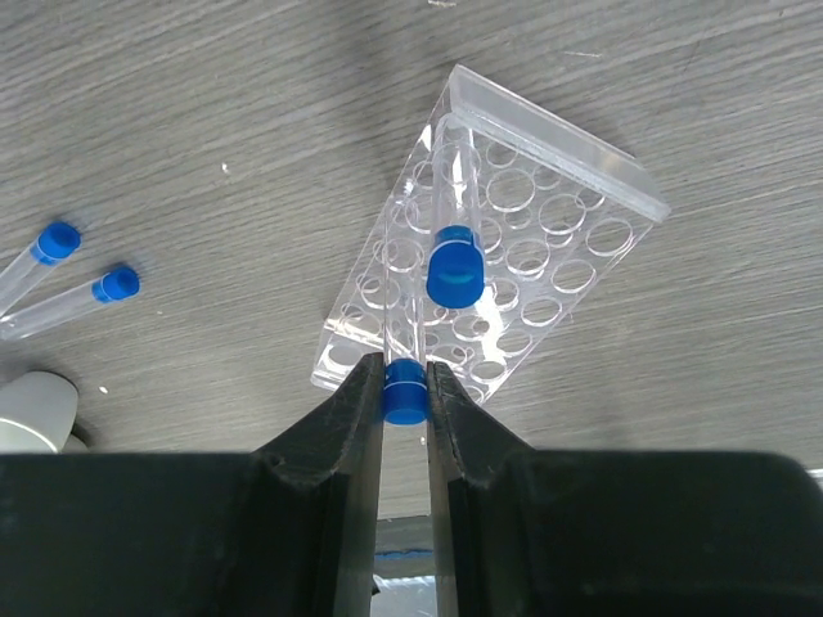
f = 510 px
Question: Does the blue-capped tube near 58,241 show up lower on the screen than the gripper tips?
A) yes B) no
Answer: B)

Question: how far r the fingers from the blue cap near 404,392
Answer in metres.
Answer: 0.015 meters

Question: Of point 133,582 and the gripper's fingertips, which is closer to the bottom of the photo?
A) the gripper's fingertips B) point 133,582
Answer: B)

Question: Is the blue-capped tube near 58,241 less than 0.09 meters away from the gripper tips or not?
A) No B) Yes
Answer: A)

